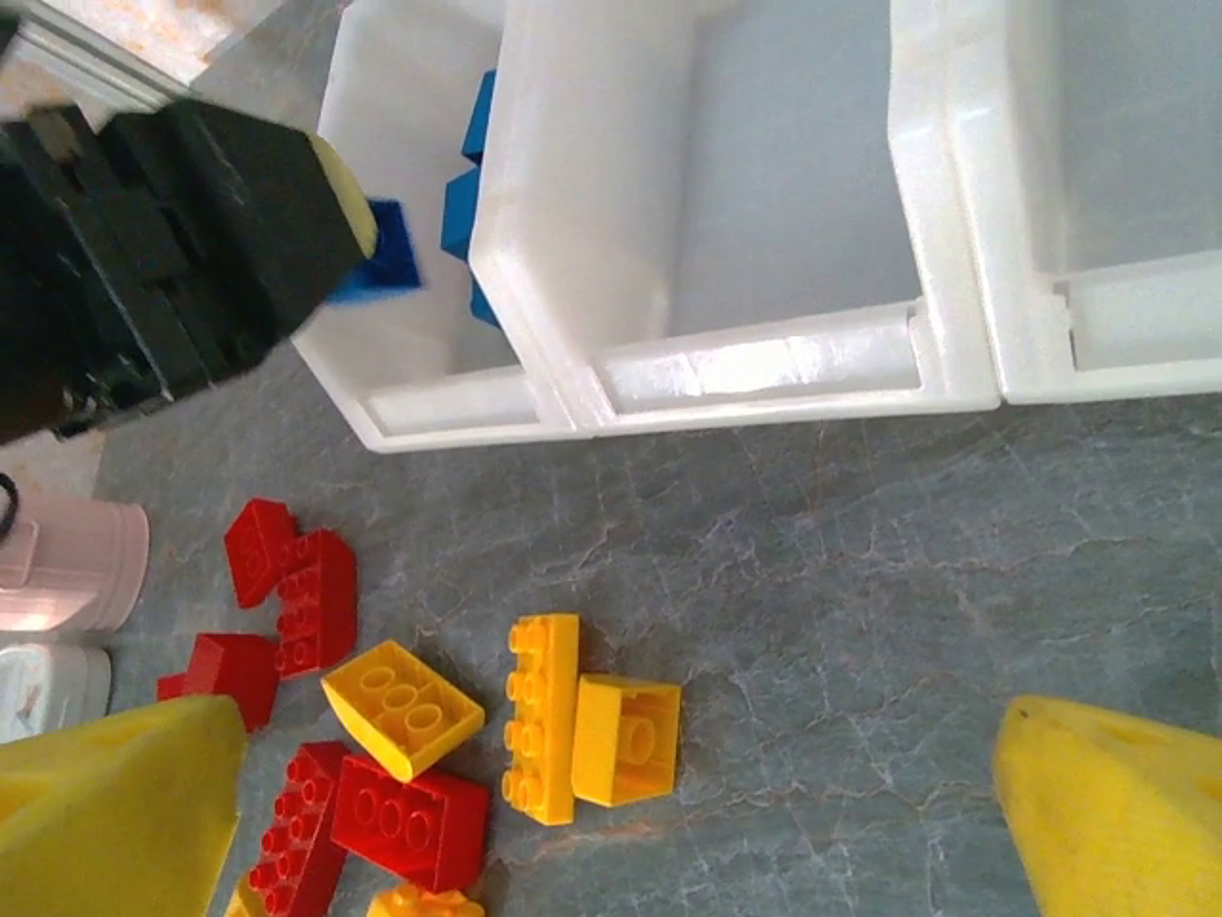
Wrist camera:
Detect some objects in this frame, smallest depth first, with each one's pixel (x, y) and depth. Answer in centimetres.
1. white plastic bin: [1089, 132], 19.2 cm
2. yellow toy brick: [625, 751], 21.2 cm
3. yellow toy brick: [541, 688], 23.9 cm
4. red toy brick: [430, 831], 25.6 cm
5. white plastic bin: [694, 213], 26.8 cm
6. yellow toy brick: [392, 703], 28.1 cm
7. red toy brick: [296, 874], 29.8 cm
8. red toy brick: [317, 618], 32.9 cm
9. red toy brick: [241, 667], 35.7 cm
10. red toy brick: [256, 541], 37.4 cm
11. clear plastic container: [67, 564], 46.4 cm

